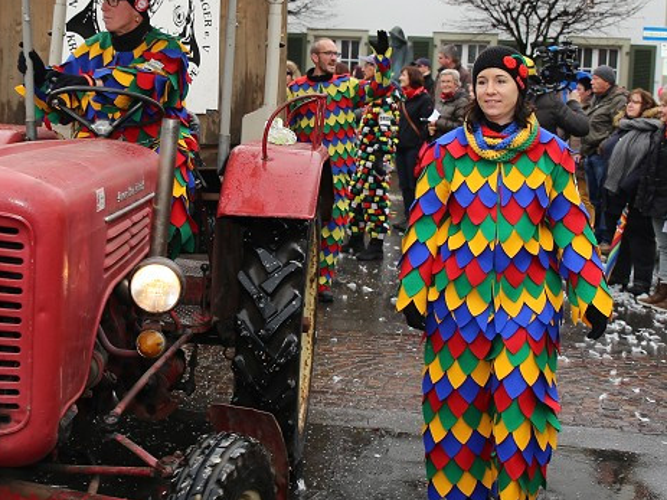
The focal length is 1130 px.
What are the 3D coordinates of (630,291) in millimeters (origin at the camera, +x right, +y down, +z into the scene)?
(2377, 326, 9453)

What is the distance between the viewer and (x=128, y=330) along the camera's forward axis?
3.81m

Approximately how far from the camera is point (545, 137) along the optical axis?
4.20 m

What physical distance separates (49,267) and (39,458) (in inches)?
21.6

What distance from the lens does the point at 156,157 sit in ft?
13.3

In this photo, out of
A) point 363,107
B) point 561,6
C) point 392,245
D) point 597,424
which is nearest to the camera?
point 597,424

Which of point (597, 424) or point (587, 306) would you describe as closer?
point (587, 306)

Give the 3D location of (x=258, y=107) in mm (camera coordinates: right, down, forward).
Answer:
(-442, -841, 6603)

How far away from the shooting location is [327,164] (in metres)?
6.25

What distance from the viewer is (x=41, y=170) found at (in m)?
3.15

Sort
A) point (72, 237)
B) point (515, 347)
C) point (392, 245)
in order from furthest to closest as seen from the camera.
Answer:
1. point (392, 245)
2. point (515, 347)
3. point (72, 237)

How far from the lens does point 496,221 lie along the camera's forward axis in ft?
13.6

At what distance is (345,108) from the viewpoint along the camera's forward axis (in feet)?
31.3

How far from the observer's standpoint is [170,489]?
9.87ft

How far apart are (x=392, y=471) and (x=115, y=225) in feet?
6.73

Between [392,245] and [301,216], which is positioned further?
[392,245]

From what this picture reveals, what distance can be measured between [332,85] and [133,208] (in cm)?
591

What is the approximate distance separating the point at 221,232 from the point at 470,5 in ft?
61.9

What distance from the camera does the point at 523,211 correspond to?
4123 mm

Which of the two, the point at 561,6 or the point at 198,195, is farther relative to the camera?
the point at 561,6

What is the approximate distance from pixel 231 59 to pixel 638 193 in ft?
17.1

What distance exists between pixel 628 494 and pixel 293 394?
5.11ft

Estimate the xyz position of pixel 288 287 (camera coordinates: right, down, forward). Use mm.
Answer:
(-175, 144, 4380)
